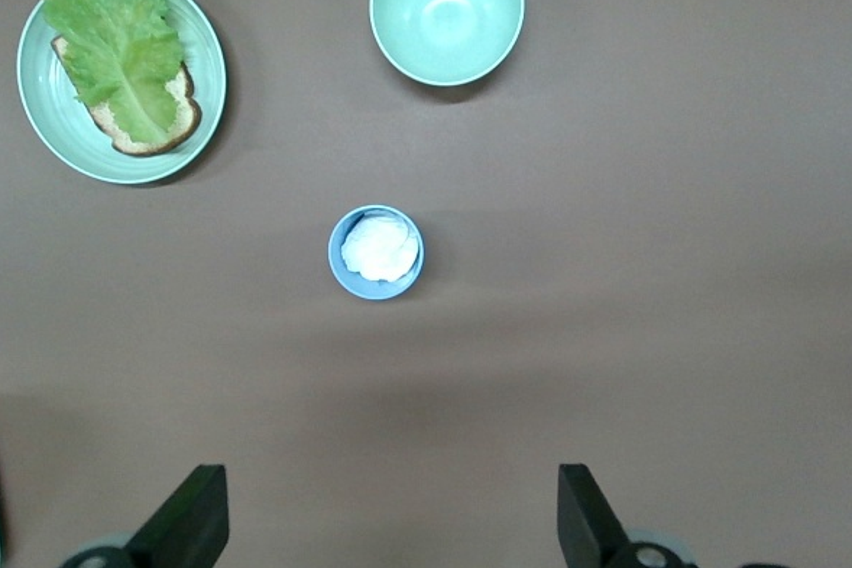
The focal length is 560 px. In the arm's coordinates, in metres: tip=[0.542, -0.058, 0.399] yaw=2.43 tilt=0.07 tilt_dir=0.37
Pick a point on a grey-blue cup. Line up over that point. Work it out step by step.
Grey-blue cup: pixel (378, 253)
Spot straight below the gripper: (432, 266)
Offset right in the image ≈ -0.054 m
Offset up in the image ≈ 0.015 m
Image right, in the arm's axes = (cos(yaw), sin(yaw)) = (cos(2.43), sin(2.43)) = (-0.757, 0.653)
Image up, in the arm's axes = (-sin(yaw), cos(yaw)) = (-0.653, -0.757)
Move = offset right × image right + offset up × image up = -0.054 × (-0.757, 0.653) + 0.015 × (-0.653, -0.757) = (0.031, -0.047) m
New position = tip + move = (0.542, -0.058) + (0.031, -0.047) = (0.573, -0.105) m
Distance to move = √(0.031² + (-0.047)²) = 0.056 m
Lined up before moving (within 0.02 m)? 0.056 ≥ 0.02, so no
